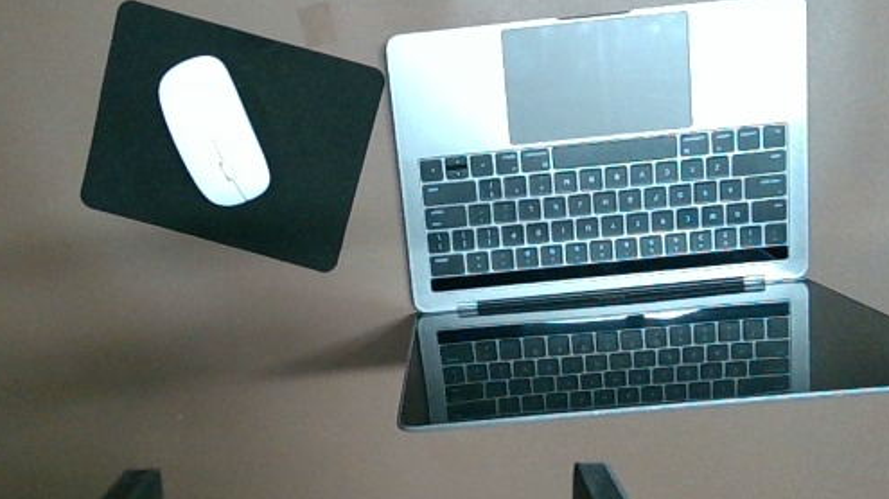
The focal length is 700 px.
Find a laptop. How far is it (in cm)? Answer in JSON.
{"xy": [611, 158], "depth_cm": 51.7}
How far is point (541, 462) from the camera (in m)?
0.568
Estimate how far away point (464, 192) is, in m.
0.526
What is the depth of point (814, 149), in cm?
51.7
